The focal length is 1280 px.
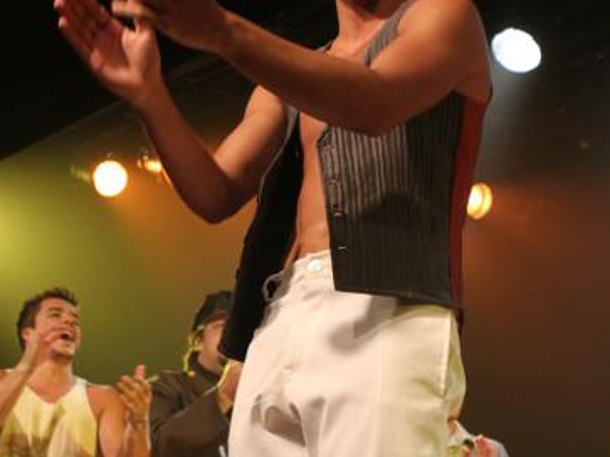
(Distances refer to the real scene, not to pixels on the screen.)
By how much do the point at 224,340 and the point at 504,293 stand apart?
14.1ft

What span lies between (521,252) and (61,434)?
2.55 metres

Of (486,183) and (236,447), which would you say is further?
(486,183)

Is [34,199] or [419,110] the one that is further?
[34,199]

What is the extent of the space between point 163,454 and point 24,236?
2.81 metres

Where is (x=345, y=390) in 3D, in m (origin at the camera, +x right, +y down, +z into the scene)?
(0.05, 0.21, 1.67)

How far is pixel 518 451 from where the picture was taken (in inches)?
225

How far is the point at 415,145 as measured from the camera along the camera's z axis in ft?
6.10

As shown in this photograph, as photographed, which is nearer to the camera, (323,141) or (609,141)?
(323,141)

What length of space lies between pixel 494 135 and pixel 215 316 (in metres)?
2.34

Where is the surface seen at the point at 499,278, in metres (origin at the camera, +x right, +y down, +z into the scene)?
(0.92, 0.24, 6.12)

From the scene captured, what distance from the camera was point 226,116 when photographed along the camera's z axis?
620 cm

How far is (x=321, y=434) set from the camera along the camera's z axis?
1686 millimetres

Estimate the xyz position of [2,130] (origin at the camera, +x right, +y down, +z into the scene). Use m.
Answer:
(-1.14, -0.37, 4.82)

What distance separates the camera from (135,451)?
13.5 ft

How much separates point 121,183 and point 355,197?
5034mm

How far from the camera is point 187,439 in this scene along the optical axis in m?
3.94

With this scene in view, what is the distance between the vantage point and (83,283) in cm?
651

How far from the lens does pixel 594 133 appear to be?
6.02m

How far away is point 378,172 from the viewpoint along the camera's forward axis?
183 cm

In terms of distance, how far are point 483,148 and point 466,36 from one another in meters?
4.53
